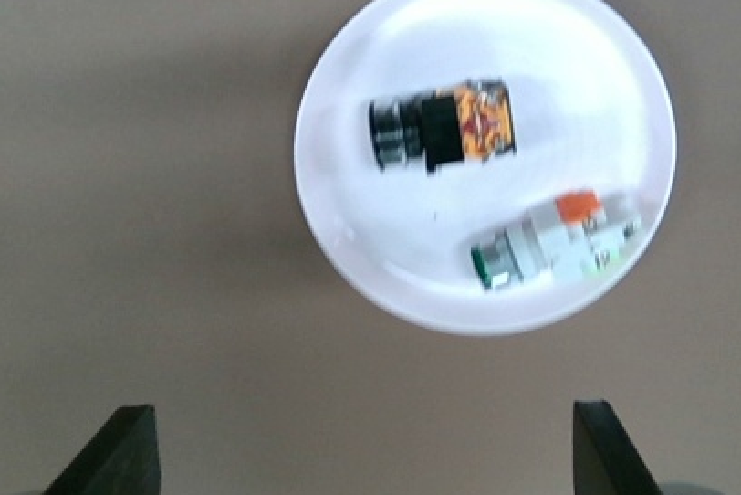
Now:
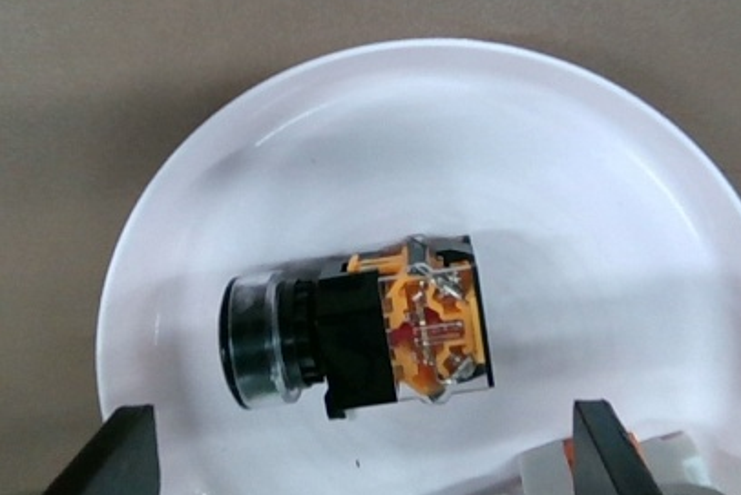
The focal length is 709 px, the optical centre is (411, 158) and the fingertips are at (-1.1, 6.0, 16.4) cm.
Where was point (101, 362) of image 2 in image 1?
[296, 153]
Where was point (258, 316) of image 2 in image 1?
[390, 118]
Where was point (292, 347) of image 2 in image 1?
[409, 134]
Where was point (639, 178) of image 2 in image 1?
[599, 47]
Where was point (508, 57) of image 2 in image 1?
out of view
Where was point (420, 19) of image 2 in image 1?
out of view
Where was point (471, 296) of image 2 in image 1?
[505, 107]
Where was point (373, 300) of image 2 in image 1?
[452, 107]
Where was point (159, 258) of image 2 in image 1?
[325, 95]
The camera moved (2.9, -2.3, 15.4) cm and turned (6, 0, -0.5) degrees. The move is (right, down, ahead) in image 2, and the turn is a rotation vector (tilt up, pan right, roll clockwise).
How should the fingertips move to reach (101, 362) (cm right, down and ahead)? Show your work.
In image 1: (296, 153)
Lens distortion: small
Without the rotation = (296, 153) rotated by (-6, 0, 0.5) degrees = (295, 226)
Shift in x = 295 − 101 = 194 px
Pixels from centre = 295 − 411 = -116 px
Depth = (focal length × move right − pixels from centre × move ahead) / shift = (709 × 2.9 − (-116) × 15.4) / 194 = (2056.1 − (-1786.4)) / 194 = 3842.5 / 194 = 19.8 cm
Right of the camera = (x − centre x) × depth / focal length = (101 − 411) × 19.8 / 709 = -8.7 cm
Down from the camera = (y − centre y) × depth / focal length = (362 − 158) × 19.8 / 709 = 5.7 cm
Offset = (right, down, depth) − fingertips = (-8.7, 5.7, 19.8) − (-1.1, 6.0, 16.4) = (-7.6, -0.3, 3.4) cm
Between the fingers? no
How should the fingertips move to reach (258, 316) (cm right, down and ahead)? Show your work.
In image 1: (390, 118)
Lens distortion: small
Without the rotation = (390, 118) rotated by (-6, 0, 0.5) degrees = (390, 192)
Shift in x = 390 − 258 = 132 px
Pixels from centre = 390 − 411 = -21 px
Depth = (focal length × move right − pixels from centre × move ahead) / shift = (709 × 2.9 − (-21) × 15.4) / 132 = (2056.1 − (-323.4)) / 132 = 2379.5 / 132 = 18.0 cm
Right of the camera = (x − centre x) × depth / focal length = (258 − 411) × 18.0 / 709 = -3.9 cm
Down from the camera = (y − centre y) × depth / focal length = (316 − 158) × 18.0 / 709 = 4.0 cm
Offset = (right, down, depth) − fingertips = (-3.9, 4.0, 18.0) − (-1.1, 6.0, 16.4) = (-2.8, -2.0, 1.6) cm
Between the fingers? no
